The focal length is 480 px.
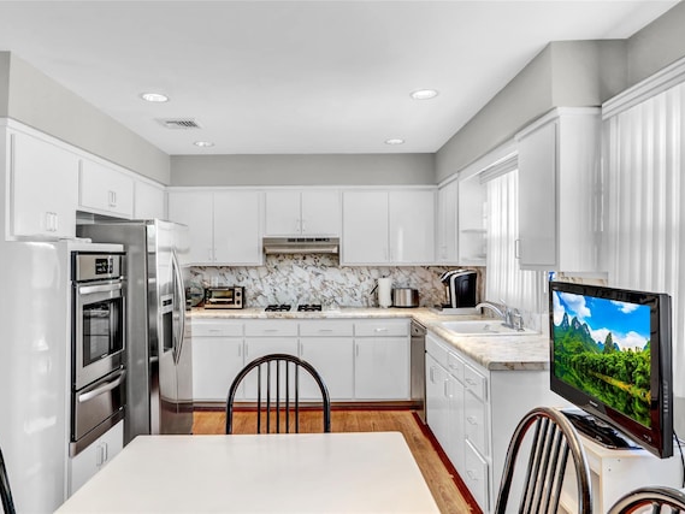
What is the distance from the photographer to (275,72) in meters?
2.62

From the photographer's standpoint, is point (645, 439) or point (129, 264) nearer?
point (645, 439)

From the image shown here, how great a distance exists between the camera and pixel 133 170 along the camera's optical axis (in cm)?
386

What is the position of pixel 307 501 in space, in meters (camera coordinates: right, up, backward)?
(-0.09, -0.65, -1.27)

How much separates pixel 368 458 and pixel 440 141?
10.9ft

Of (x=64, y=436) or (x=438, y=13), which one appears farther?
(x=64, y=436)

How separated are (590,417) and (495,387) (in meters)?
0.50

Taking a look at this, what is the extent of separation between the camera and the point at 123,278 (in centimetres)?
300

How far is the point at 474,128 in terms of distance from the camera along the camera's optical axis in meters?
3.51

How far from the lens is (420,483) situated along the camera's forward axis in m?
1.36

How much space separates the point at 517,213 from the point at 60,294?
116 inches

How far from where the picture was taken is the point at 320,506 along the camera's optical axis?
125 centimetres

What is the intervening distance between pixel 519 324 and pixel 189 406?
2.55 m

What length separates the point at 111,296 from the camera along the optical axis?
2826 mm

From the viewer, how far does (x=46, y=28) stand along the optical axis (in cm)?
209

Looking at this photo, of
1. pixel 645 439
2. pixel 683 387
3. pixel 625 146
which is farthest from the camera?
pixel 625 146

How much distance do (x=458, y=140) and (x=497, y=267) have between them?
43.1 inches

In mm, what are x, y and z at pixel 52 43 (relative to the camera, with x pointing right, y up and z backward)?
(-1373, 1008, -2238)

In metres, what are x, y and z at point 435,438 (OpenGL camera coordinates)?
(0.71, -1.40, -3.69)

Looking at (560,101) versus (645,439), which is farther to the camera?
(560,101)

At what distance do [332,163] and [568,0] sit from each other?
3.03m

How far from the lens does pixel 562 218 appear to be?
233 centimetres

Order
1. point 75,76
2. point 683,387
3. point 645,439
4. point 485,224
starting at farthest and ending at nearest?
point 485,224 > point 75,76 > point 683,387 > point 645,439
